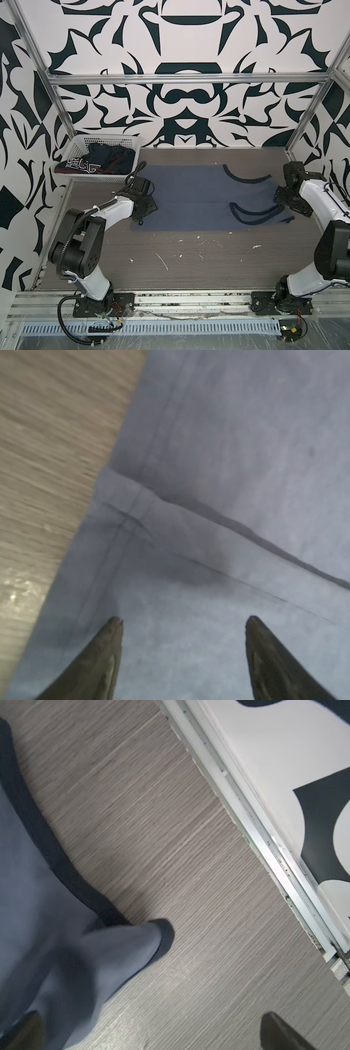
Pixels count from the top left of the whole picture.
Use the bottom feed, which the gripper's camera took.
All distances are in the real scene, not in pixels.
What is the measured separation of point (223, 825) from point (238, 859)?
0.033 m

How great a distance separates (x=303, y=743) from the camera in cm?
19.4

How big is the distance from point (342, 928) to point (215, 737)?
249 mm

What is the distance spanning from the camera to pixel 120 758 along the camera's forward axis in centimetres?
19.4

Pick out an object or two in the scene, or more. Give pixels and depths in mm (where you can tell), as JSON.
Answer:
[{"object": "navy-trimmed straps", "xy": [123, 953]}, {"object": "table", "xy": [161, 821], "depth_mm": 204}]

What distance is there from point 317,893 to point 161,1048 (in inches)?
8.76

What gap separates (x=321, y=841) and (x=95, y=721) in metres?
0.224

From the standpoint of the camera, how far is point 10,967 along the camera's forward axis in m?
0.170

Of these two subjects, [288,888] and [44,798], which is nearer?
[44,798]

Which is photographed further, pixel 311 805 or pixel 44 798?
pixel 311 805

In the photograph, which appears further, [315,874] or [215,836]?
[315,874]

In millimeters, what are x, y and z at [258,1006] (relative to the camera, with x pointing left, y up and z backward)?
(-81, -123, -236)

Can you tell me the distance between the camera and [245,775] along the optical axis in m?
0.229

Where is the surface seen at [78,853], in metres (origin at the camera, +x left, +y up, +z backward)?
(0.078, 0.016, -0.184)

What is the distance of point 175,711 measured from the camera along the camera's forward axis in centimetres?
20.8

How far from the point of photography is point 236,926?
8.94 inches

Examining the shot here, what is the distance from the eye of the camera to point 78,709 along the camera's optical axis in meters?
0.184

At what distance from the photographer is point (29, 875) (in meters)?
0.173
